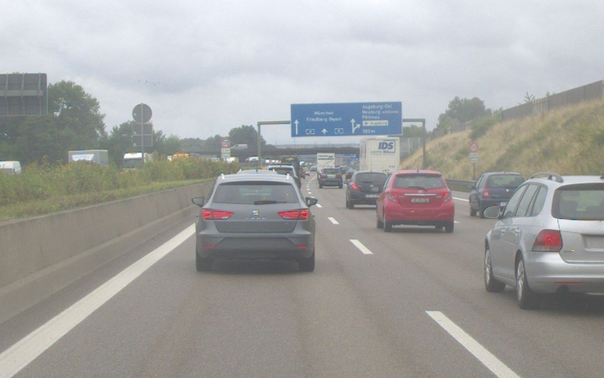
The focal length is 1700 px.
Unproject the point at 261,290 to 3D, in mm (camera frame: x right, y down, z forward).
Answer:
(-504, 1231, 20816)

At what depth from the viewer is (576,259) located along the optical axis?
54.2ft

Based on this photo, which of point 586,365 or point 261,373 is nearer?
point 261,373

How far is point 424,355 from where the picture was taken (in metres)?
13.7

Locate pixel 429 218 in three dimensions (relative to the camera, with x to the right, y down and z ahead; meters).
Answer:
(2.93, 0.67, 39.04)

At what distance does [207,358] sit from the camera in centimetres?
1340

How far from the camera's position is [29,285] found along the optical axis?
17.4m

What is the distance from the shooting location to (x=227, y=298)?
19.7m

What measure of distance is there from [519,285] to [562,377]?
702 cm

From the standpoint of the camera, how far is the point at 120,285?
21.5 meters

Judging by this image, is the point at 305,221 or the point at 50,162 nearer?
the point at 305,221

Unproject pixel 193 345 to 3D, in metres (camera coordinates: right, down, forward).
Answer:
(-0.92, 1.33, 14.51)

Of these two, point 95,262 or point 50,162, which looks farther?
point 50,162

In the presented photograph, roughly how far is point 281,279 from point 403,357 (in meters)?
9.26

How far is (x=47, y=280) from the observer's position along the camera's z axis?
18652 millimetres

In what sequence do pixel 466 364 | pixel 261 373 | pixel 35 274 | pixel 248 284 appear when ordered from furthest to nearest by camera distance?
pixel 248 284 > pixel 35 274 > pixel 466 364 > pixel 261 373

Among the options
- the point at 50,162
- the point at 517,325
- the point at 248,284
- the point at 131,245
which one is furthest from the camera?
the point at 50,162

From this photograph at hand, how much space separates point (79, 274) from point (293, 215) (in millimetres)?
3142

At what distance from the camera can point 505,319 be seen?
17359 mm

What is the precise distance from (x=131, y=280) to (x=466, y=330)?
7.67m

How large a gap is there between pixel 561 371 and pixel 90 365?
3.57m

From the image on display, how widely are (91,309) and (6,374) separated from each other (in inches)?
222

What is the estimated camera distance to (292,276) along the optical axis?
77.2 ft
